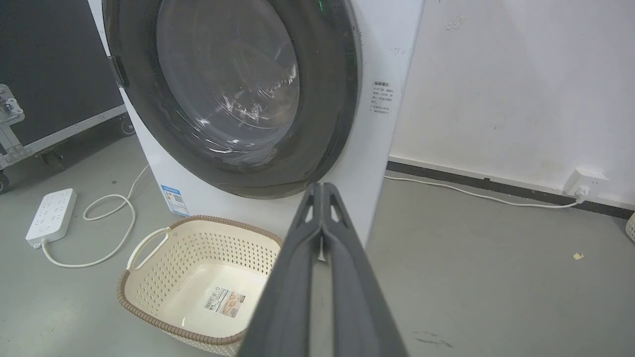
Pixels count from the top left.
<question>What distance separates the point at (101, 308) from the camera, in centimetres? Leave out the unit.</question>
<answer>55.4</answer>
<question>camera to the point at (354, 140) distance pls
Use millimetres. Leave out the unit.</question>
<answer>416</answer>
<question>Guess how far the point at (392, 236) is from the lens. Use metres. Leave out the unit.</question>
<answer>0.758</answer>
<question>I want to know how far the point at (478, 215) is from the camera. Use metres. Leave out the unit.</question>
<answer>0.835</answer>
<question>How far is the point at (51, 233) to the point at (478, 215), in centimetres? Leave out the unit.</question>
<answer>137.3</answer>
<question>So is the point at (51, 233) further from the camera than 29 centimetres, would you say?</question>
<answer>Yes</answer>
